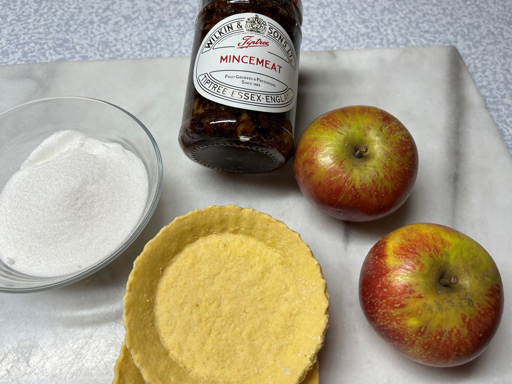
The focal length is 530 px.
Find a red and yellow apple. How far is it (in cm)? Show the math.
Location: (431, 294)
Endpoints: (375, 244), (488, 342)
Apparent span = √((488 − 375)² + (342 − 244)²) = 150 px
True span ≈ 8.2 cm
Depth = focal length × true span / apparent span = 530 × 8.2 / 150 = 29.0 cm
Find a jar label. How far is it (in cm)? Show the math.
Location: (248, 64)
Endpoints: (201, 44), (296, 86)
Apparent span = √((296 − 201)² + (86 − 44)²) = 104 px
True span ≈ 6.2 cm
Depth = focal length × true span / apparent span = 530 × 6.2 / 104 = 31.6 cm
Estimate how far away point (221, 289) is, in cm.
31.3
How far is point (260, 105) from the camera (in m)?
0.311
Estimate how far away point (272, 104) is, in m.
0.315
